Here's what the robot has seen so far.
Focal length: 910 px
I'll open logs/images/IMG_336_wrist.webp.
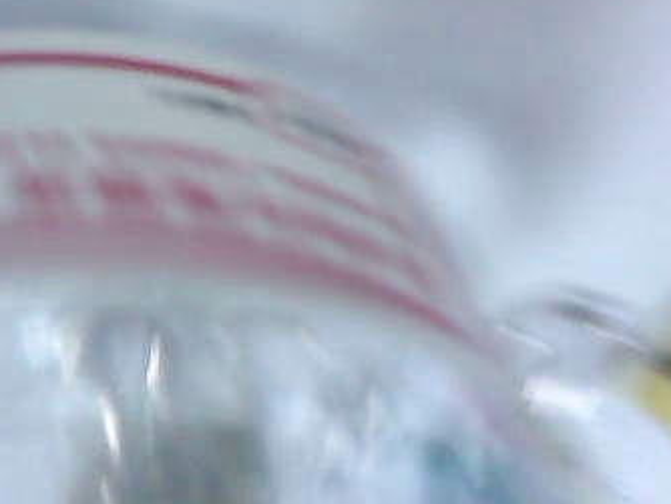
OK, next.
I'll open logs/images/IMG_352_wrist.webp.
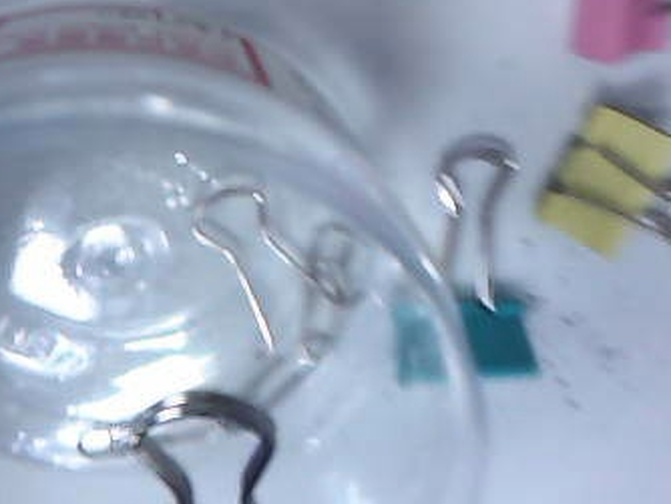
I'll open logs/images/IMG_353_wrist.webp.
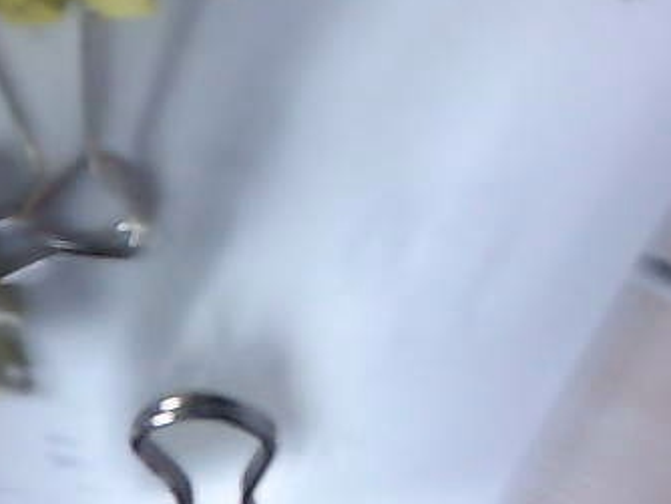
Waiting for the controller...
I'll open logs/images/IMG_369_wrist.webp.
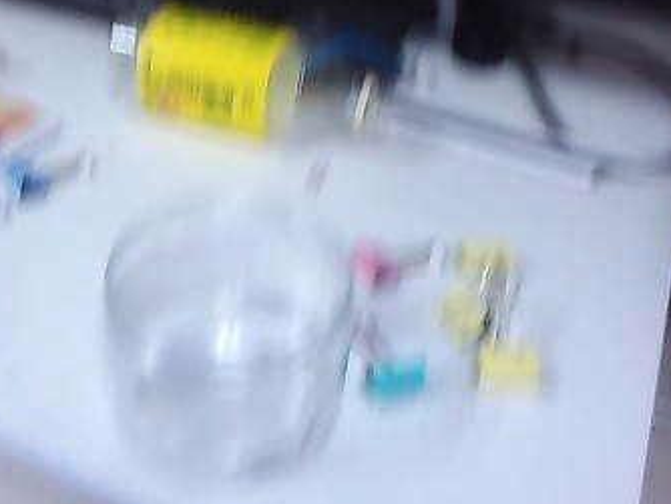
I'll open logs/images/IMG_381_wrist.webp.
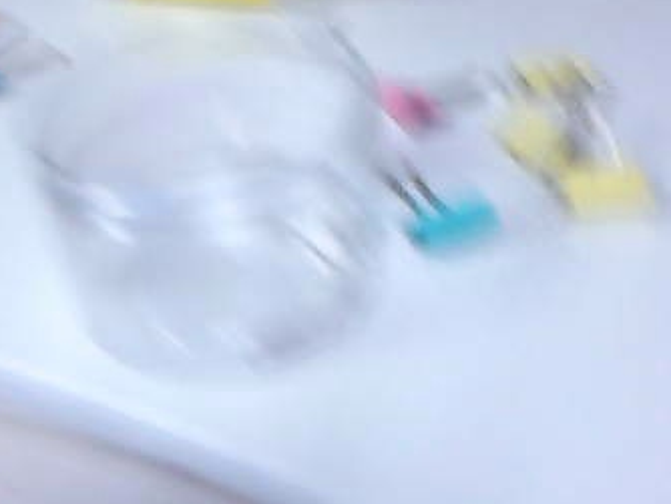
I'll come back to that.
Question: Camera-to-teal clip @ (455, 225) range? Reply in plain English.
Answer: That's 29.1 centimetres.

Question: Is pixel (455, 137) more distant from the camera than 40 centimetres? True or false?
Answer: False

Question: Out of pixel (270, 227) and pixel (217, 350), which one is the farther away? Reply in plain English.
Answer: I'd go with pixel (270, 227).

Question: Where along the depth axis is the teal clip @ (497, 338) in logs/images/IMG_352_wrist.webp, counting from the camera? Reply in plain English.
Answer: That's 19.1 centimetres.

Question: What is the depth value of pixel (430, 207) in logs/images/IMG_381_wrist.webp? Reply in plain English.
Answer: I'd say 30.0 centimetres.

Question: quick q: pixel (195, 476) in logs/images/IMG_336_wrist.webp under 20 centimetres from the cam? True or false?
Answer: True

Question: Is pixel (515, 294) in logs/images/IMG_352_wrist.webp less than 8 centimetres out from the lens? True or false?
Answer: False

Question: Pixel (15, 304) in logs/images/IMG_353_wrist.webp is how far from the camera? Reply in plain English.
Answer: The depth is 11.6 centimetres.

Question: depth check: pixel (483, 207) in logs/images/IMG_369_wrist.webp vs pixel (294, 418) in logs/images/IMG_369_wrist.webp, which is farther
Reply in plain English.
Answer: Pixel (483, 207) in logs/images/IMG_369_wrist.webp, by depth.

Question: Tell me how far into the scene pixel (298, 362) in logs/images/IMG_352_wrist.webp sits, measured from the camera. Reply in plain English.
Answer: Its depth is about 19.1 centimetres.

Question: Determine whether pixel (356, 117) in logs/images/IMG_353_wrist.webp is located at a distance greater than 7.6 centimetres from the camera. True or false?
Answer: True

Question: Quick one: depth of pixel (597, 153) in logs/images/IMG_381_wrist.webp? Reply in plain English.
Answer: It's roughly 32.7 centimetres from the lens.

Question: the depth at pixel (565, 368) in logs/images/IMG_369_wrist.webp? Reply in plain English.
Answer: 42.5 centimetres.

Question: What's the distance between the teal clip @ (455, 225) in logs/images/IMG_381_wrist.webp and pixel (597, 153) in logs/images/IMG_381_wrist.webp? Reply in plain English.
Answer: My estimate is 7.1 centimetres.

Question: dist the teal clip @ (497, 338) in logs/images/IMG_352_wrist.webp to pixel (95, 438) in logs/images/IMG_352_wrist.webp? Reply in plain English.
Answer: ~8.5 centimetres

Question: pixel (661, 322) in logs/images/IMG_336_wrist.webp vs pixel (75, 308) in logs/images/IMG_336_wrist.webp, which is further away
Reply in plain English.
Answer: The farther one is pixel (661, 322) in logs/images/IMG_336_wrist.webp.

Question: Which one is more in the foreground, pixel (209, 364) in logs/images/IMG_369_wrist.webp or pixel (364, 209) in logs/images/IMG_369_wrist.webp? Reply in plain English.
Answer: Pixel (209, 364) in logs/images/IMG_369_wrist.webp, by the look of it.

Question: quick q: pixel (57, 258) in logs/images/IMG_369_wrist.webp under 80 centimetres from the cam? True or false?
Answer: True

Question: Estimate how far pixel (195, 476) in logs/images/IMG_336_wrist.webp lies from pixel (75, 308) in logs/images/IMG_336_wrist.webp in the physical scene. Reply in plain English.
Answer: approx 3.4 centimetres

